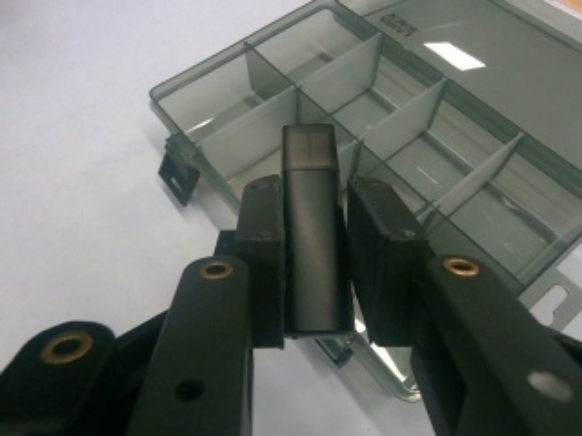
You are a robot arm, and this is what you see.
Locate a grey plastic box and estimate the distance from the camera (cm). (466, 155), 23.3 cm
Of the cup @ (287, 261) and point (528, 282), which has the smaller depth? The camera can't see the cup from here.
